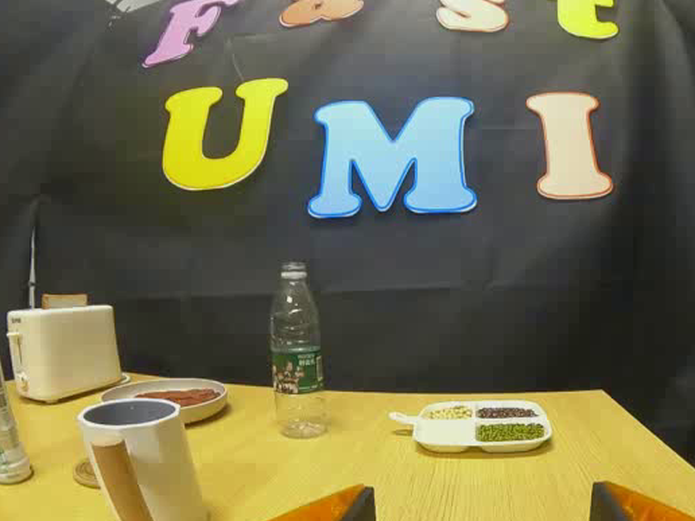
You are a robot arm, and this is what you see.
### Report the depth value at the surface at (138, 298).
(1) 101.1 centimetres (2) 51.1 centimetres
1

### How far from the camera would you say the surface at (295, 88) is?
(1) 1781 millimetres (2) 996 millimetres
2

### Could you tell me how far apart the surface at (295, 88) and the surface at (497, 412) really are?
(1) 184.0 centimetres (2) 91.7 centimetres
2

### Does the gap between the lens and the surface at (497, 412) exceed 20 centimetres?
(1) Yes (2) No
1

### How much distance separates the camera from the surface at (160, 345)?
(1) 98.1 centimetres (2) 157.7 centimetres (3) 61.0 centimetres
1

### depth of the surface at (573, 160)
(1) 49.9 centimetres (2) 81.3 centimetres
2

